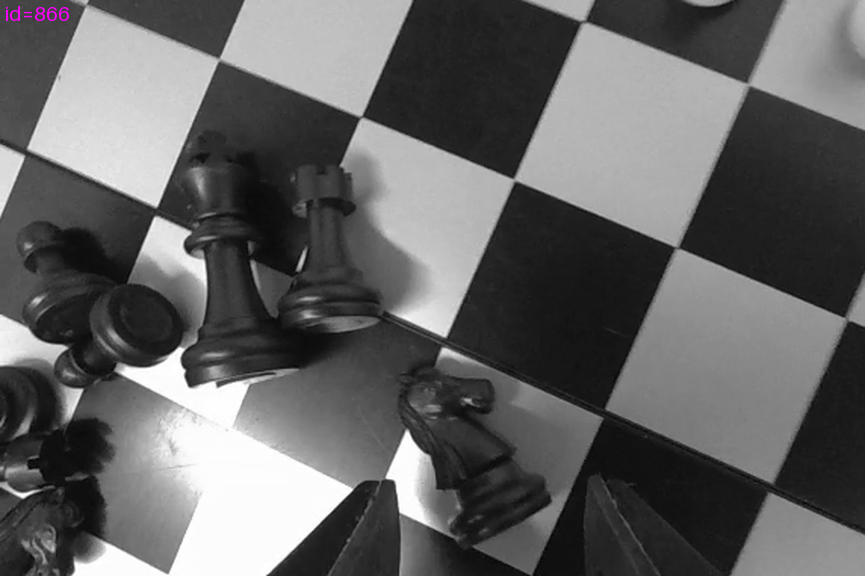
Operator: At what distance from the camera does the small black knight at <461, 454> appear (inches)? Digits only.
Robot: 3.8
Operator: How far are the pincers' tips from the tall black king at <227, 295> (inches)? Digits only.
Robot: 2.3
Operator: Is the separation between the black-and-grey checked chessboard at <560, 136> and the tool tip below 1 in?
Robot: no
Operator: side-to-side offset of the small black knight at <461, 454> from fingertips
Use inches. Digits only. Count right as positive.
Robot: -0.2
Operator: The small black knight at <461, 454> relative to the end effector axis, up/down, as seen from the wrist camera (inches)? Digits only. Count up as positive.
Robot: +0.3
